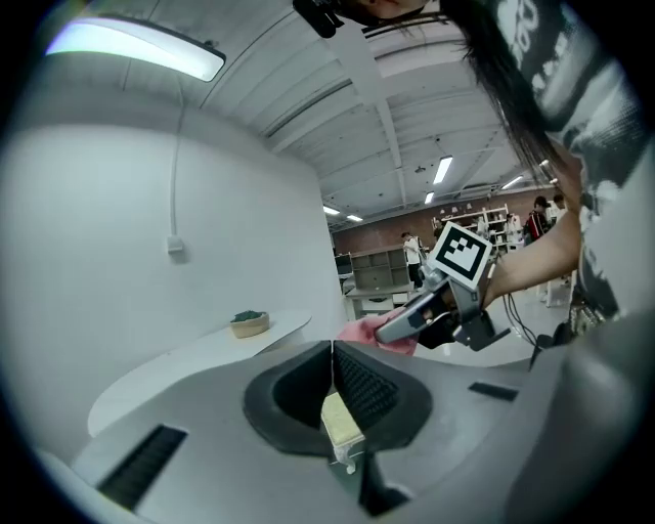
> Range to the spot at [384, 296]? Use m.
2.104 m
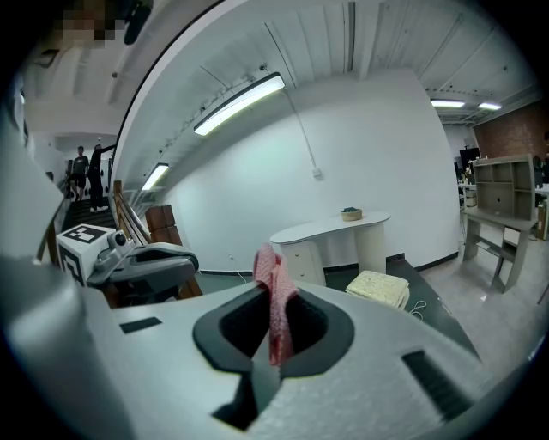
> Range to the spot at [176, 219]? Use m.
2.850 m
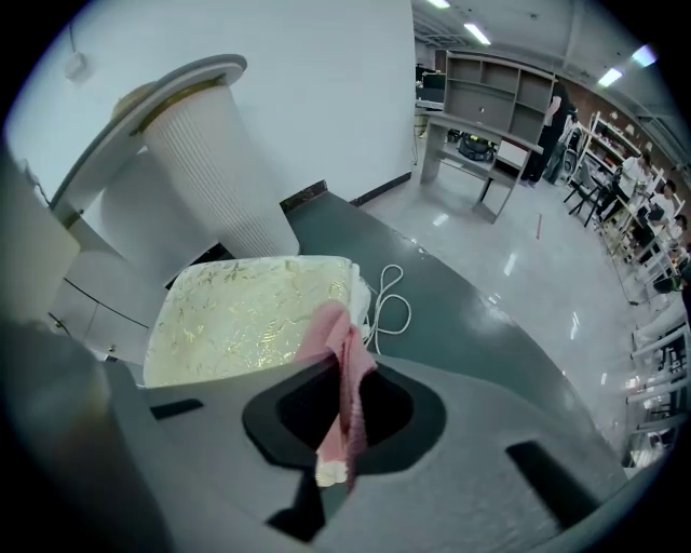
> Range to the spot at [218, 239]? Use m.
0.509 m
